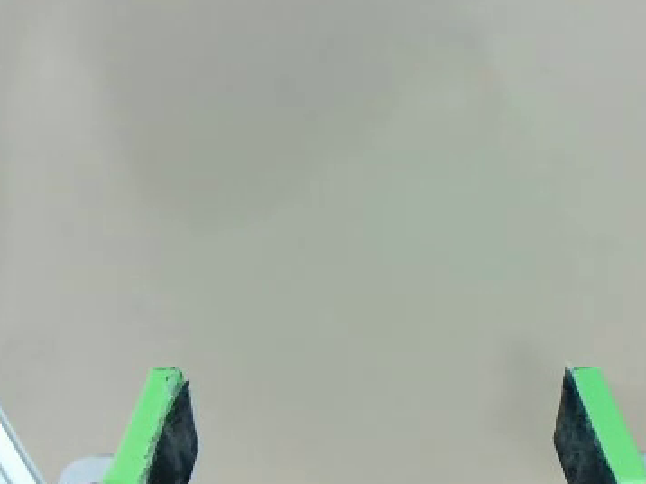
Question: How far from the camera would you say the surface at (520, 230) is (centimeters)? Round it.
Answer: 38 centimeters, roughly.

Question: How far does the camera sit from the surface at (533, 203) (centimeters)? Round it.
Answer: The surface at (533, 203) sits about 38 centimeters away.

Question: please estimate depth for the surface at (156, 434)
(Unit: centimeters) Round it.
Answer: It's about 12 centimeters away.

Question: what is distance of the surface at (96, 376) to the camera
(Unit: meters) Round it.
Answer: Approximately 0.39 meters.

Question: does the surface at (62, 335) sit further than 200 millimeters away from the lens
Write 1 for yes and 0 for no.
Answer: 1

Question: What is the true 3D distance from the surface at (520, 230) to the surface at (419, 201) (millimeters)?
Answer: Somewhere around 64 millimeters.

